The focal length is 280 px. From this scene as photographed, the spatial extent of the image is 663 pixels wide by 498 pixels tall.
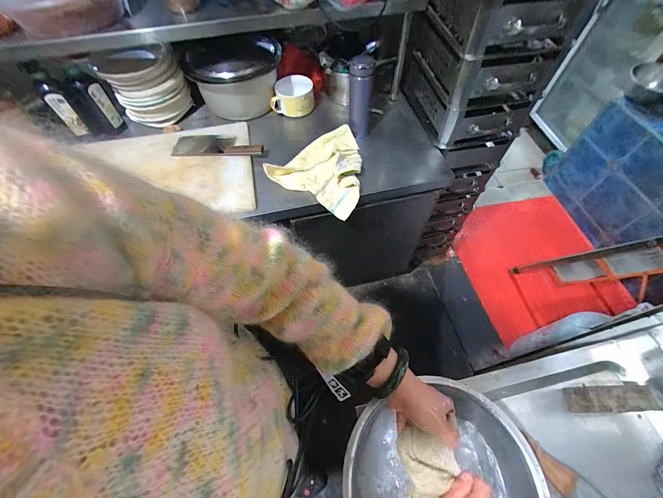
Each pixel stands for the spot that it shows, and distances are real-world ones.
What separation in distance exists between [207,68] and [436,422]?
1.06 meters

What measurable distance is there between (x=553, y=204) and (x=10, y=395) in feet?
7.92

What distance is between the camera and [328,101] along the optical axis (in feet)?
3.58

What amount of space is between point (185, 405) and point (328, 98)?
1.13m

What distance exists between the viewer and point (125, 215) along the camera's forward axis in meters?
0.18

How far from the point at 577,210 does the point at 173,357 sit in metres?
2.38

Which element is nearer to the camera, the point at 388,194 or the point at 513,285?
the point at 388,194

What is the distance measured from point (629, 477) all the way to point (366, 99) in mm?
1063

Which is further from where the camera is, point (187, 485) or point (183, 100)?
point (183, 100)

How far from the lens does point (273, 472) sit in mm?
287

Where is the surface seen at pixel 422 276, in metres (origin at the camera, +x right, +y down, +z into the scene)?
(0.497, 0.150, 1.538)

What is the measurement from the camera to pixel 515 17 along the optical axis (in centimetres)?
60.9

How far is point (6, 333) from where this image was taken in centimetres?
12.3

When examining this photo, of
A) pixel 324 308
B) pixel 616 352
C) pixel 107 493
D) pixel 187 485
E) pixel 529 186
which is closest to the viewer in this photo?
pixel 107 493

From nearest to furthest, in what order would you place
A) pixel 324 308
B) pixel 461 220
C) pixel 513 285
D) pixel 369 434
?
1. pixel 324 308
2. pixel 369 434
3. pixel 461 220
4. pixel 513 285

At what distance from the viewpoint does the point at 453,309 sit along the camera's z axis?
147.6 centimetres

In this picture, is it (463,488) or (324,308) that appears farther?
(463,488)

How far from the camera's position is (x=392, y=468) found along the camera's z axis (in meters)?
0.47

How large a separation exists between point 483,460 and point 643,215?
6.018 ft

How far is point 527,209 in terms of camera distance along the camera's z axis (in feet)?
6.36

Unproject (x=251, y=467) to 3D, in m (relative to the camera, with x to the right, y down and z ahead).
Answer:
(-0.065, 0.179, 0.231)

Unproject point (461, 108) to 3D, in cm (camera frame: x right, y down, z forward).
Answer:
(36.7, -39.6, 79.6)

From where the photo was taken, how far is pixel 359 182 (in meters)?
0.82
